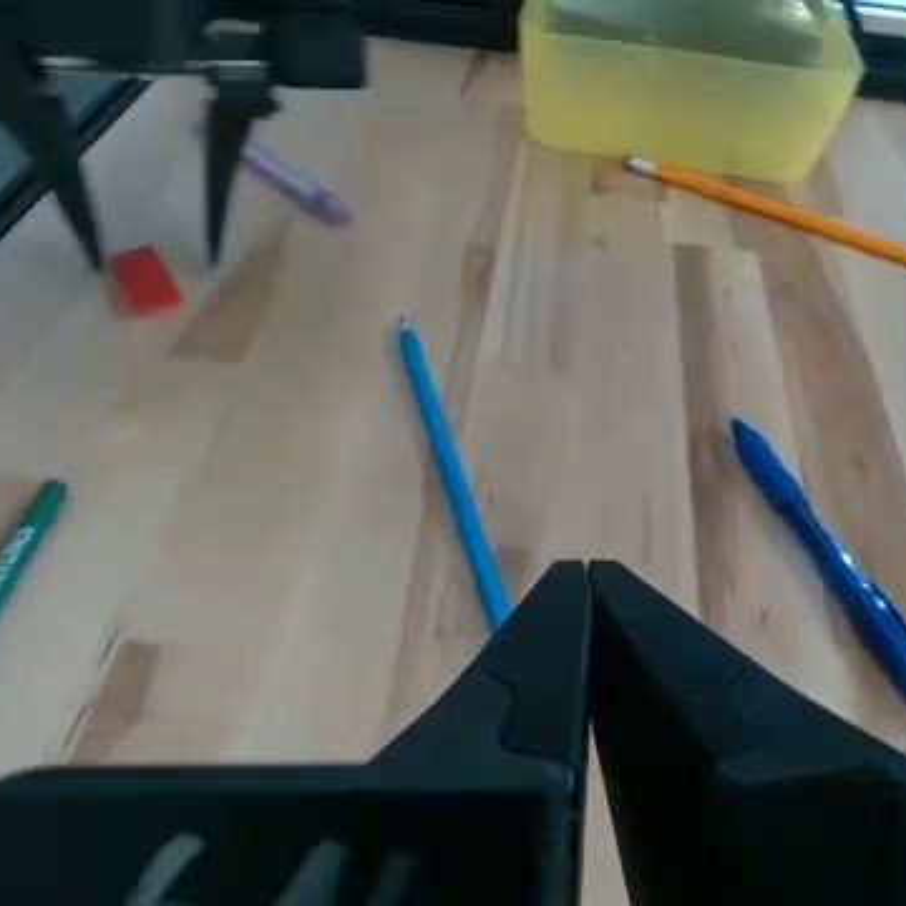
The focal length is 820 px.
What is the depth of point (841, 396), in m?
0.346
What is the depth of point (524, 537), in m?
0.281
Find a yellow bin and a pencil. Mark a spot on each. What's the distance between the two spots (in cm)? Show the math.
Yellow bin: at (698, 84), depth: about 43.5 cm
Pencil: at (670, 174), depth: about 45.8 cm
Gap across the image: about 4.2 cm
Depth gap = 45.8 - 43.5 = 2.3 cm
Distance = sqrt(gap across the image^2 + depth gap^2) = sqrt(4.2^2 + 2.3^2) = 4.8 cm
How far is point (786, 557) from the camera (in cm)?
28.5
